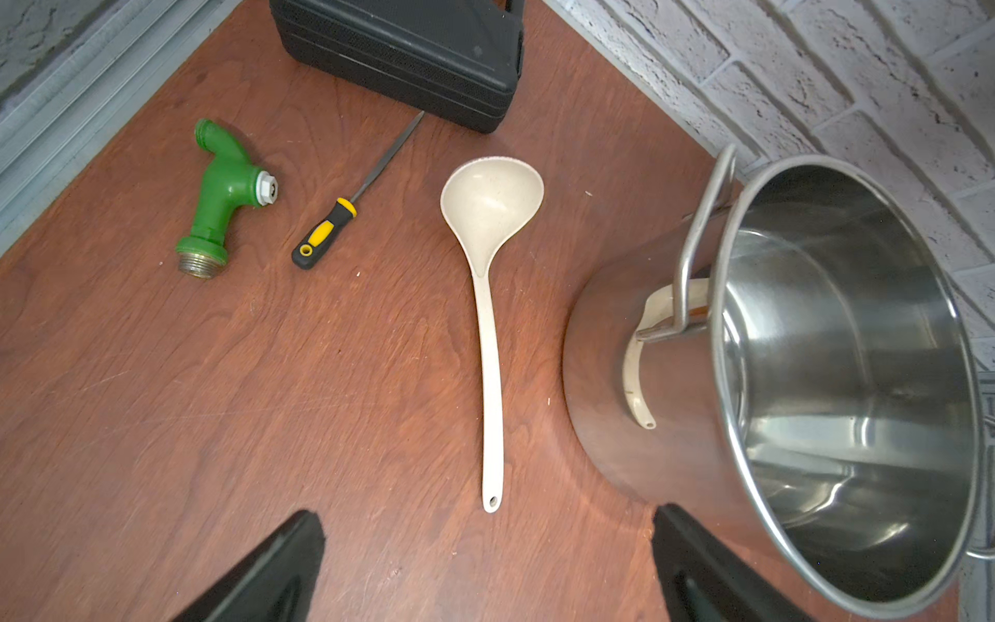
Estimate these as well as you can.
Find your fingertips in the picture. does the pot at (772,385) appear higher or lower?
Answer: higher
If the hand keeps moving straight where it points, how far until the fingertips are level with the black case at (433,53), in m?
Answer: about 0.262 metres
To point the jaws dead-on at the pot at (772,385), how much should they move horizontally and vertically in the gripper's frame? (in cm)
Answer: right by 29.9 centimetres, down by 13.6 centimetres
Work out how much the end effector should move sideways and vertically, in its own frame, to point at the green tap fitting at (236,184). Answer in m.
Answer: left by 0.180 metres, up by 0.057 metres
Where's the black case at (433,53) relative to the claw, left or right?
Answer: left
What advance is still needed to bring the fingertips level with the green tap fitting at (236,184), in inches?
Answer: about 7.8 inches
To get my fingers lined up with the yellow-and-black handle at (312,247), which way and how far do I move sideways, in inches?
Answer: left by 5.3 inches
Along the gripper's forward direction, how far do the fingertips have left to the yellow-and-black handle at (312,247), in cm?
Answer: about 19.8 centimetres
